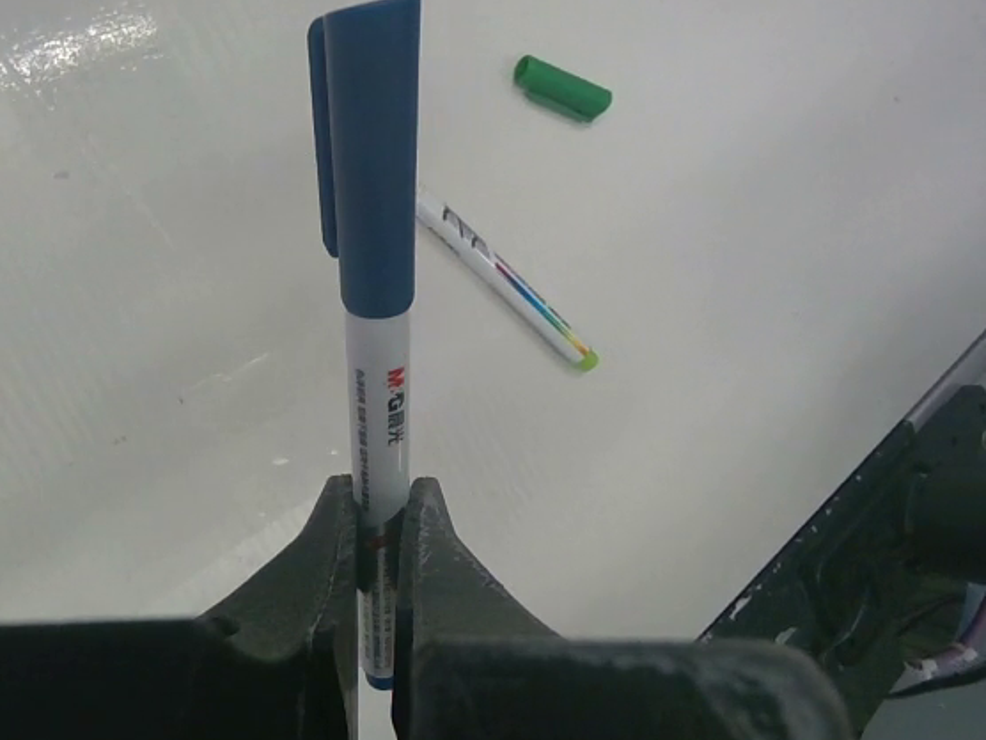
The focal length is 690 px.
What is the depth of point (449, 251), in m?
0.254
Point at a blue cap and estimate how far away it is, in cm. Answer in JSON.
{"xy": [366, 45], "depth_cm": 7.7}
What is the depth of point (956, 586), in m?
0.417
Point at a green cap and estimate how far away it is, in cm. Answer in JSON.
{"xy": [550, 86], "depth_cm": 26.5}
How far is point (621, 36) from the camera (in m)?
0.292
